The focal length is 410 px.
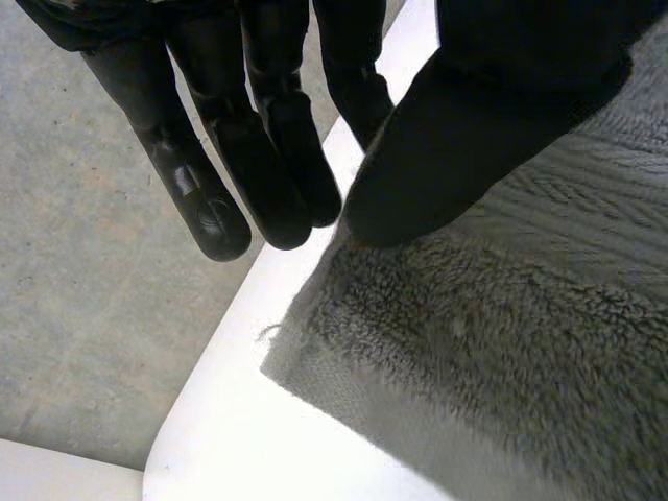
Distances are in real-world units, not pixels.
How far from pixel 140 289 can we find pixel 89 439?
0.625ft

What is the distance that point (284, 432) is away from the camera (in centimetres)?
27.7

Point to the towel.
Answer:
[501,355]

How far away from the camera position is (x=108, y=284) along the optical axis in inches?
17.96

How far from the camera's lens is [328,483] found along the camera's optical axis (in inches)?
8.51

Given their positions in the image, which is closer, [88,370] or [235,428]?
[235,428]

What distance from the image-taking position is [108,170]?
43.6 cm

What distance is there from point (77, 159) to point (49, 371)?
0.235 m

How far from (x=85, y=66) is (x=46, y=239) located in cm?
18.2

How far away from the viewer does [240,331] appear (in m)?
0.439

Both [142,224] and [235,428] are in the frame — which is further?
[142,224]

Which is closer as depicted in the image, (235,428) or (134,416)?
(235,428)

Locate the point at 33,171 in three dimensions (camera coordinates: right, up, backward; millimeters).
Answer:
(-304, 83, -410)

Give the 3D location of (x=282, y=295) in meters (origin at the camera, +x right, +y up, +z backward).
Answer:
(-0.050, -0.040, -0.393)

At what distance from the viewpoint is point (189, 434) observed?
0.417 meters

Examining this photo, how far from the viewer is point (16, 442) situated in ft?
1.473

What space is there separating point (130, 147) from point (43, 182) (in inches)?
3.60

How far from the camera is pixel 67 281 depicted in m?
0.440
